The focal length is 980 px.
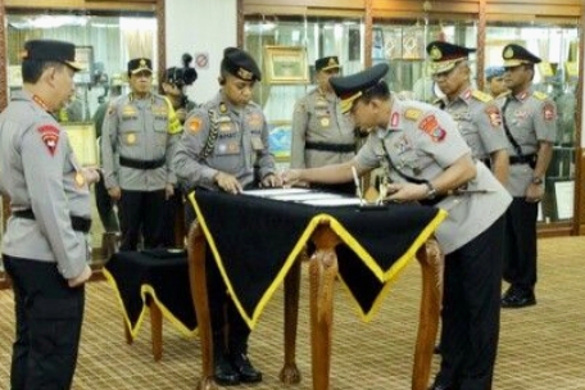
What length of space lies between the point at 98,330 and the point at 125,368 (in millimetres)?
940

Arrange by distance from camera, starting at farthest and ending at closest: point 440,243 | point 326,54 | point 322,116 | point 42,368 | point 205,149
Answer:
1. point 326,54
2. point 322,116
3. point 205,149
4. point 440,243
5. point 42,368

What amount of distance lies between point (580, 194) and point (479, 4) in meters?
2.22

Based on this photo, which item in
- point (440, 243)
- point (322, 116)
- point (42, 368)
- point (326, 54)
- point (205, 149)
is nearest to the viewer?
point (42, 368)

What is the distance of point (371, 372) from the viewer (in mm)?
4965

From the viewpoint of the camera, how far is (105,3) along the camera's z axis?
24.8ft

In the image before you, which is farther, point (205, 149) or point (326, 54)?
point (326, 54)

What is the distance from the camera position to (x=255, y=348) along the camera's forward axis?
5.46m

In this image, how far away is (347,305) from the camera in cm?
665

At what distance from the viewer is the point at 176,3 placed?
7776mm

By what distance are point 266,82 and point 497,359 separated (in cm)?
406

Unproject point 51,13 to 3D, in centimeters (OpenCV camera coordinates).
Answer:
(-184, -139, 748)

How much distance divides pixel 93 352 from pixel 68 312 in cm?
195

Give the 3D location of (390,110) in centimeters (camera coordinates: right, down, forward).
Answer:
(40, -34, 400)

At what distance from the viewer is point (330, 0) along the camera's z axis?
844 cm

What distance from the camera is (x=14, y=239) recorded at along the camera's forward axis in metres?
3.47

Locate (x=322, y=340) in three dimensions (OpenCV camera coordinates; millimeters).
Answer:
(111, 535, 3593)

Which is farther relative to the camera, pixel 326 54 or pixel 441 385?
pixel 326 54

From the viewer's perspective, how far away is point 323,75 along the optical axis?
7.13m

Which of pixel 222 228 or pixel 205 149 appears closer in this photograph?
pixel 222 228

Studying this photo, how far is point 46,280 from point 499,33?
7.14 meters

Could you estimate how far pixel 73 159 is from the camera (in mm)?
3535

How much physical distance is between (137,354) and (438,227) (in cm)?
206
